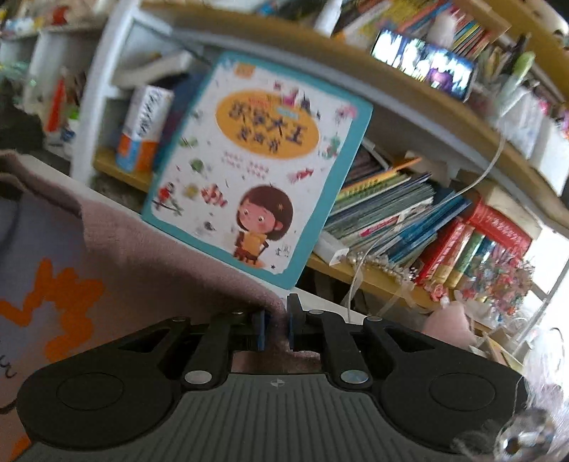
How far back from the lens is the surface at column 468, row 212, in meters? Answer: 0.386 m
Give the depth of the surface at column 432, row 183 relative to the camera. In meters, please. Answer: 0.399 m
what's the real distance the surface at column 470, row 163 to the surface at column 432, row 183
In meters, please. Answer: 0.117 m
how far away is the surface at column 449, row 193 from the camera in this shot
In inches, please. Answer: 15.2 in
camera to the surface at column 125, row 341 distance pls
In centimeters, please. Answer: 6.7 cm
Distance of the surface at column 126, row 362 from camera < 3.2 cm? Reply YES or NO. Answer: NO
